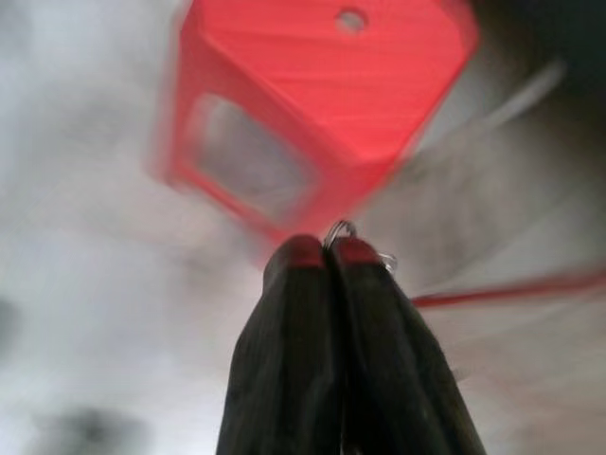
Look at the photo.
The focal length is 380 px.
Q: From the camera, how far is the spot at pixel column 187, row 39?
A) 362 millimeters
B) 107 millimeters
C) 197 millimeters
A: A
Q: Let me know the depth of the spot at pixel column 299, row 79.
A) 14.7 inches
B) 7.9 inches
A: A
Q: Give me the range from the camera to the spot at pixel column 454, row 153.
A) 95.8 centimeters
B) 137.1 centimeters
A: A
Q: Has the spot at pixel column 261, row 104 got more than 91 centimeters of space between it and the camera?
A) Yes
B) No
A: B
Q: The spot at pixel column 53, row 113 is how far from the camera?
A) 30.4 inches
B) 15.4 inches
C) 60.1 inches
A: A
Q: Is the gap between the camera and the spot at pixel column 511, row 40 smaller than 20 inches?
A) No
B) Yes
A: A
